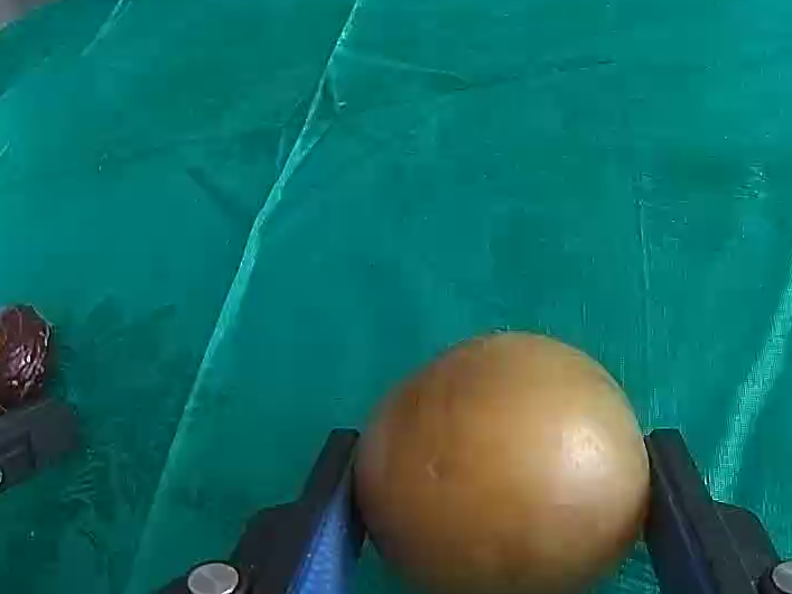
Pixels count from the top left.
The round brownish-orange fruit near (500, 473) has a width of 4 cm.
